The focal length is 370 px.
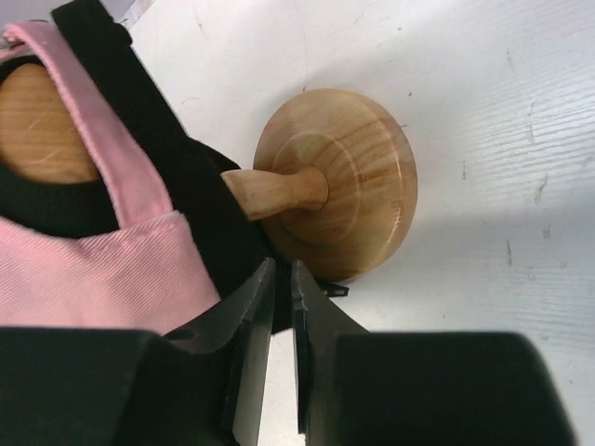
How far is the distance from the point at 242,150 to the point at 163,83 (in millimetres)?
174

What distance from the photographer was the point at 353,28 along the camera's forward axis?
0.272 metres

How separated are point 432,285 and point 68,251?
0.231 m

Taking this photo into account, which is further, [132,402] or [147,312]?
[147,312]

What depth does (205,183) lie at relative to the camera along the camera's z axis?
0.431 ft

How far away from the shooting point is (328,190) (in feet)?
0.943

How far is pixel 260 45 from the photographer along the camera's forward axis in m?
0.338

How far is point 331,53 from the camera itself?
0.949ft

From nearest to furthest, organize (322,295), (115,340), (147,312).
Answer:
(115,340), (322,295), (147,312)

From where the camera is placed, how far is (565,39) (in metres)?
0.192

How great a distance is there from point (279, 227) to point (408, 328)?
0.456ft

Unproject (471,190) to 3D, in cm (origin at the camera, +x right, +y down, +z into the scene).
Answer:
(11.4, -2.5, 23.6)

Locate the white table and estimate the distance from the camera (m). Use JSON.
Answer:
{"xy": [482, 111], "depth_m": 0.224}

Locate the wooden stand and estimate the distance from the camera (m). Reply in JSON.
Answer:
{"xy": [344, 177], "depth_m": 0.276}

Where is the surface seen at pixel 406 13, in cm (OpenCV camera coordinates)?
(7.4, -14.6, 24.5)

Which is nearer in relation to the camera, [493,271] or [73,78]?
[73,78]

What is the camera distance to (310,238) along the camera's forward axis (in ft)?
1.012

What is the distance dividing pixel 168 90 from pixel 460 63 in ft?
1.163

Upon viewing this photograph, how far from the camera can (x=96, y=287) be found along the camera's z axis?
0.389 feet
